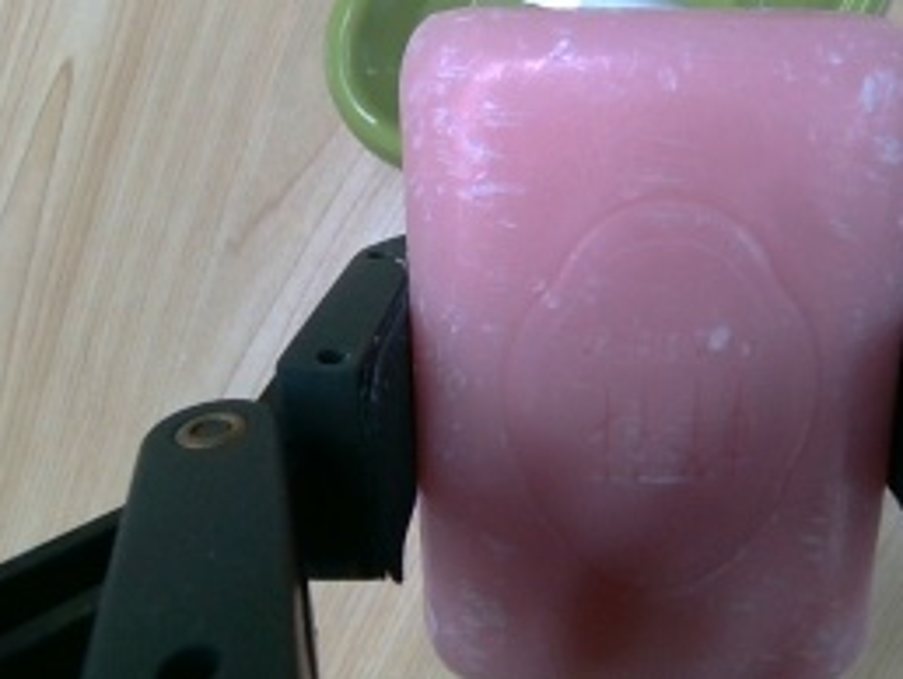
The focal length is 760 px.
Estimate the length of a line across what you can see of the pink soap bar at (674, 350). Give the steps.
True span ≈ 5.3 cm
Endpoints: (418, 350), (897, 350)
Span in pixels = 897 - 418 = 479 px
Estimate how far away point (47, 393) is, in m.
0.206
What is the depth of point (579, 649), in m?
0.090
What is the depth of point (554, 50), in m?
0.075
